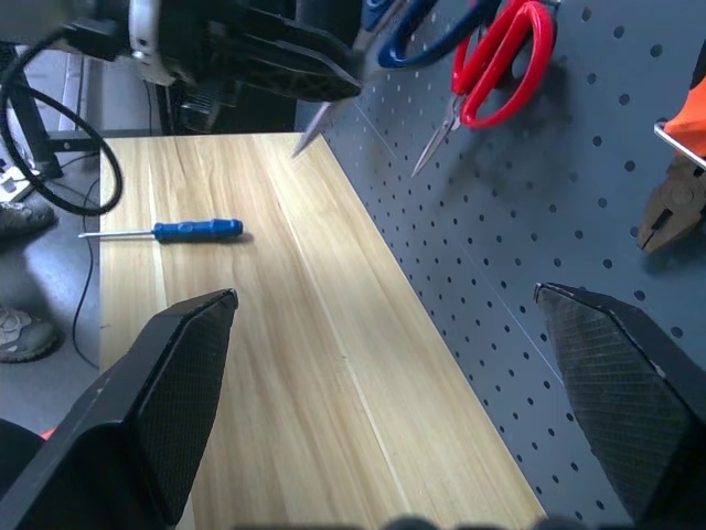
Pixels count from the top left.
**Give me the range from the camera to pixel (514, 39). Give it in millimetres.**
257

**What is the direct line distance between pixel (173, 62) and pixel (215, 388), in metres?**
0.188

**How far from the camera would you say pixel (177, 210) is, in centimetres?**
48.9

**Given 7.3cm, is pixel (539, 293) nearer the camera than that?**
no

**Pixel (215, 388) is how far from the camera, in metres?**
0.089

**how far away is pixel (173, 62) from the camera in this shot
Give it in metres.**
0.215

